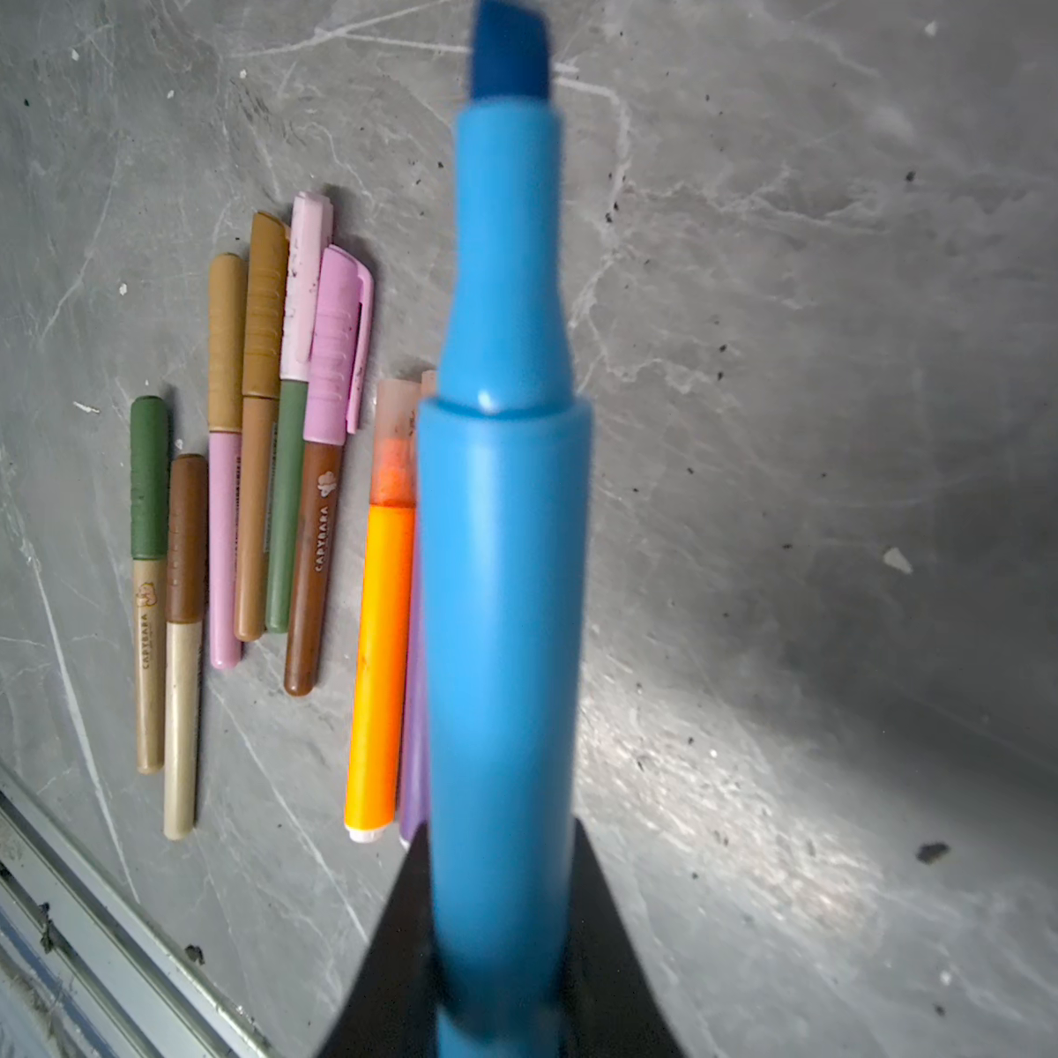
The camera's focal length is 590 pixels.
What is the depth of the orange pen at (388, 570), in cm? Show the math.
True size ~ 13.1 cm
Opposite edges: (367, 841), (403, 380)
Apparent size = sqrt((403 - 367)**2 + (841 - 380)**2) = 462 px
Depth = focal length * true size / apparent size = 590 * 13.1 / 462 = 16.7 cm
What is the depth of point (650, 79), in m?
0.155
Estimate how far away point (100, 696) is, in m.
0.258
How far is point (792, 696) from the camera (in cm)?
14.2
